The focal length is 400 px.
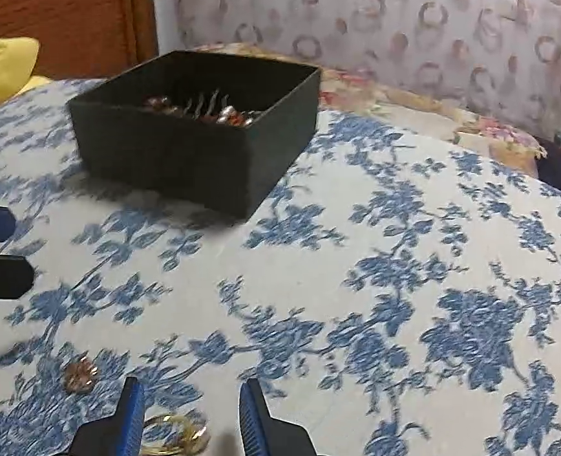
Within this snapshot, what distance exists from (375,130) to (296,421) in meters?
0.26

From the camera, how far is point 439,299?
188 mm

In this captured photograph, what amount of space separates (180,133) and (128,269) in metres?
0.08

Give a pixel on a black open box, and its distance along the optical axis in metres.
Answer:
(169, 161), 0.217 metres

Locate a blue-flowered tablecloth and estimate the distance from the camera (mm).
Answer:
[453, 310], 184 mm

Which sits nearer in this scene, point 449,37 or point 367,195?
point 367,195

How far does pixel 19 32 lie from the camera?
80.2cm

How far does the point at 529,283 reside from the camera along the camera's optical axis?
0.20 metres

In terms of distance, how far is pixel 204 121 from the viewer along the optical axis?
0.628 feet

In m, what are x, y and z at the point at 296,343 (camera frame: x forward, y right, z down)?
(0.161, 0.007, 0.047)

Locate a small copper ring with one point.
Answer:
(79, 374)

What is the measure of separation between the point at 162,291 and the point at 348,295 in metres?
0.09

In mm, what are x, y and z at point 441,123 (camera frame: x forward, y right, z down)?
(1151, 513, -333)

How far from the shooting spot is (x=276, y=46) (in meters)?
2.05

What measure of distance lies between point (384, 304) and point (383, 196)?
0.300 ft

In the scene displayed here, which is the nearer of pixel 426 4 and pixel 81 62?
pixel 81 62

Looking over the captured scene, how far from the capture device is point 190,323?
0.16m

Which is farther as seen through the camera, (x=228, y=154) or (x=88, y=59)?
(x=88, y=59)

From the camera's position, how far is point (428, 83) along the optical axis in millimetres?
1899

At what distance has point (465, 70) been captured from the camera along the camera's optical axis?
1.78 metres

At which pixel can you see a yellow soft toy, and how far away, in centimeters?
(0, 70), 54.9 centimeters
